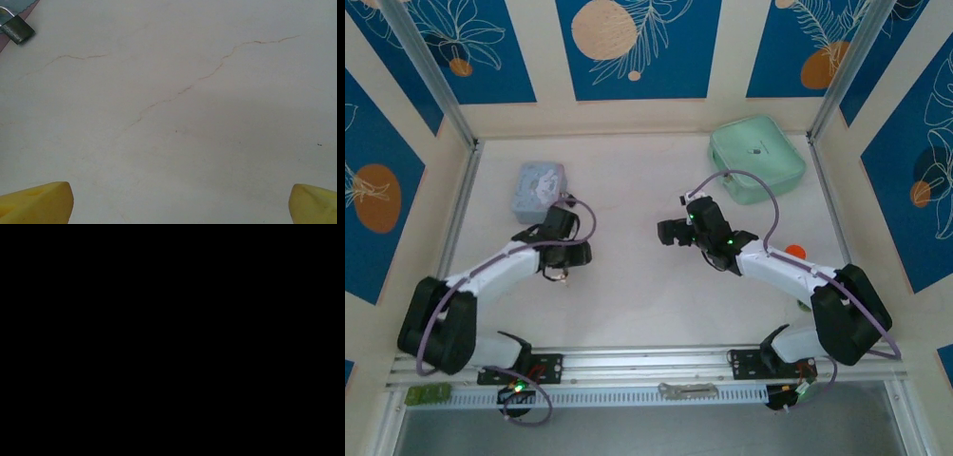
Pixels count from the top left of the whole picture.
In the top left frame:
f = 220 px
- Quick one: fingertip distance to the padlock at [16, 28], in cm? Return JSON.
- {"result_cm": 35.2}
